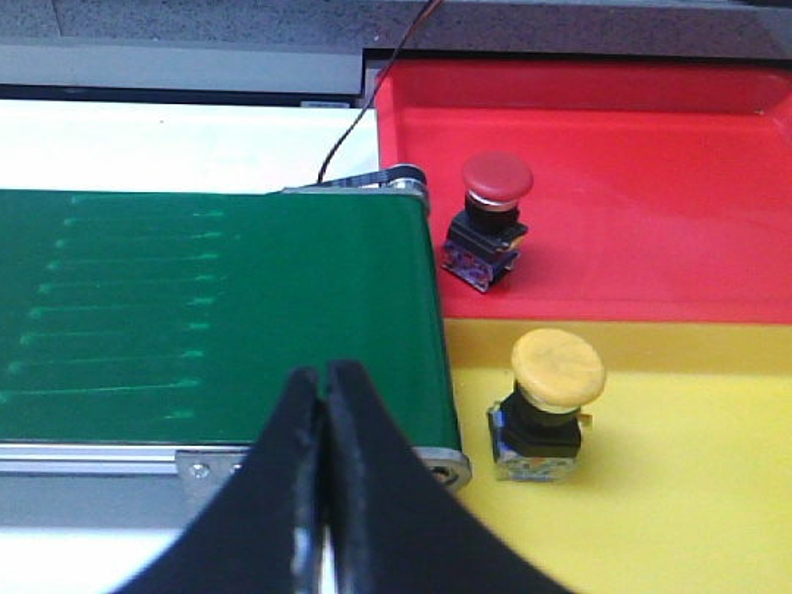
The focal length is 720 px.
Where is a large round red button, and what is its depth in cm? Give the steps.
Pixel: (496, 176)
Edge pixels: (464, 177), (533, 177)
Span in the image = 533 − 464 = 69 px
Real span ≈ 3.6 cm
Distance = focal length × real span ÷ span in the image = 720 × 3.6 ÷ 69 = 37.6 cm
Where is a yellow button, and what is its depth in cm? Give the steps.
Pixel: (559, 370)
Edge pixels: (514, 369), (605, 369)
Span in the image = 605 − 514 = 91 px
Real span ≈ 3.6 cm
Distance = focal length × real span ÷ span in the image = 720 × 3.6 ÷ 91 = 28.5 cm
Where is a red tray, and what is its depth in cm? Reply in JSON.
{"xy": [656, 211], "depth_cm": 48.0}
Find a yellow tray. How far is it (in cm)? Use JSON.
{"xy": [676, 502], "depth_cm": 33.3}
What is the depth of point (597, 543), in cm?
31.9
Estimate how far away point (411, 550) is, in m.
0.066
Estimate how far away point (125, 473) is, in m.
0.286
